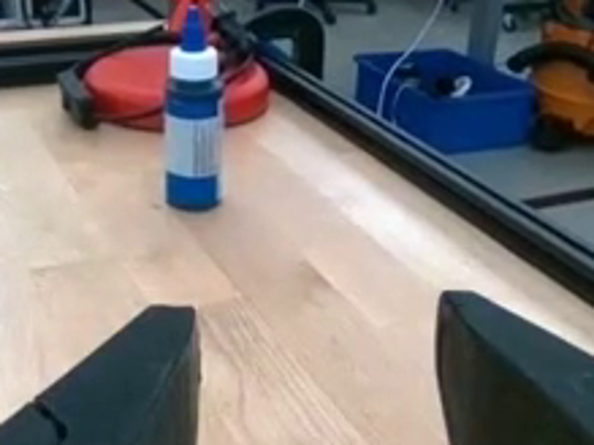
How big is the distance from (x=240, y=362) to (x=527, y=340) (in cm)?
31.0

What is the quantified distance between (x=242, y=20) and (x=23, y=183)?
0.315m

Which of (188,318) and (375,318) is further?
(375,318)

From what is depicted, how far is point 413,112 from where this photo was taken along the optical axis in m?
2.835

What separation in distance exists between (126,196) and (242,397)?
0.670 feet

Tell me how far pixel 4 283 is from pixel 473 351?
1.256ft

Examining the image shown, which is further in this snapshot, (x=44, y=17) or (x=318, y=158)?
(x=44, y=17)

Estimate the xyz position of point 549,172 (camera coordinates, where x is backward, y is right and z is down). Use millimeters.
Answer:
(-2923, 813, -167)

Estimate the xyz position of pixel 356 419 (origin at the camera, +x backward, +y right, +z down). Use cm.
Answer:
(-36.6, 2.3, 8.0)

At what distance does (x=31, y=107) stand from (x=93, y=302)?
11.74 inches

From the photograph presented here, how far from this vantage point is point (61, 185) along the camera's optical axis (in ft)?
1.797

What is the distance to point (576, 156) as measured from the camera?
3054 millimetres

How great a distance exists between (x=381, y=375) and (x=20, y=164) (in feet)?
1.003

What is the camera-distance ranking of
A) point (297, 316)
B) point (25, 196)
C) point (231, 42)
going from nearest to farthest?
point (297, 316) < point (25, 196) < point (231, 42)

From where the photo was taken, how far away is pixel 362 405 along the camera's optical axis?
373 mm

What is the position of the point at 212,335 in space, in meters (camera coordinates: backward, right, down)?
(-0.411, -0.040, 0.052)

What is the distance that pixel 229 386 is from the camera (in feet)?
1.243

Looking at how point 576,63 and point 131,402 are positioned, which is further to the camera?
point 576,63

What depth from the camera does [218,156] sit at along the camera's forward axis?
0.526 m

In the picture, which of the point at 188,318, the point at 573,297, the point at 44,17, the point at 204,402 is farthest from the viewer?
the point at 44,17

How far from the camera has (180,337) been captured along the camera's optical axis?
0.292 feet

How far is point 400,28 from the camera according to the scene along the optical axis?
12.164ft

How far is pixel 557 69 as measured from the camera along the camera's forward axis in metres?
2.996
